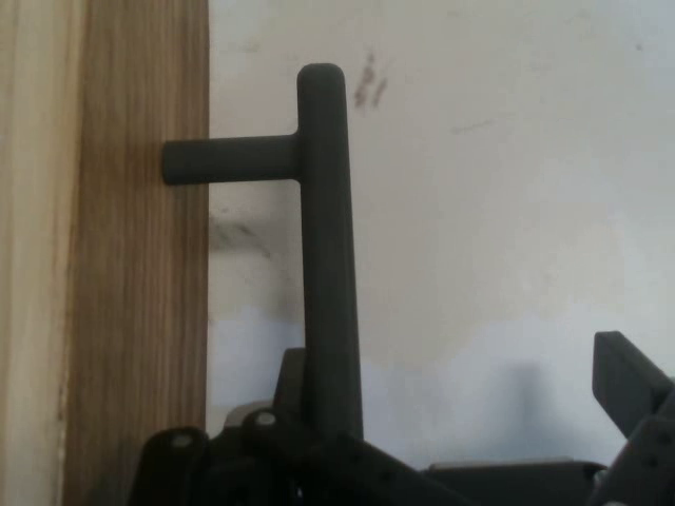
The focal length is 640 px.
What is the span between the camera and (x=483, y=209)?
250 millimetres

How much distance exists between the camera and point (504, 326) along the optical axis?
24.0cm

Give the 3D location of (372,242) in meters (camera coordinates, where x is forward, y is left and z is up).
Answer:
(0.250, -0.014, 0.004)

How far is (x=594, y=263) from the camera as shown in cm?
24.2

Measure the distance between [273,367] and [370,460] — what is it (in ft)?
0.455

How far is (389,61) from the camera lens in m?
0.268

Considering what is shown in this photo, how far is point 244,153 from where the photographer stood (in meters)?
0.177

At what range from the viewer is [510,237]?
0.810 ft

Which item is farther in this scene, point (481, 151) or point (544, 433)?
point (481, 151)

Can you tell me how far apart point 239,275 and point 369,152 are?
0.072 m

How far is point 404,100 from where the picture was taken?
0.864ft

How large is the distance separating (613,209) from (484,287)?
2.26 inches

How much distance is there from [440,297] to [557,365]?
0.159 feet

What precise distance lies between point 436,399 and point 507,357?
1.21 inches

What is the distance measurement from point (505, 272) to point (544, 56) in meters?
0.091

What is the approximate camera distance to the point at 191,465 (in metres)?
0.111

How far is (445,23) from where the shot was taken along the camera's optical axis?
27.0 cm

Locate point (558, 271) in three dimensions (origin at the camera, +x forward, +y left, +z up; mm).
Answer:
(242, -83, -7)

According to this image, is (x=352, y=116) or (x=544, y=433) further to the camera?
(x=352, y=116)

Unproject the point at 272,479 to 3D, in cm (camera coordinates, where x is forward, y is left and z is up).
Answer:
(11.9, 1.2, -4.2)
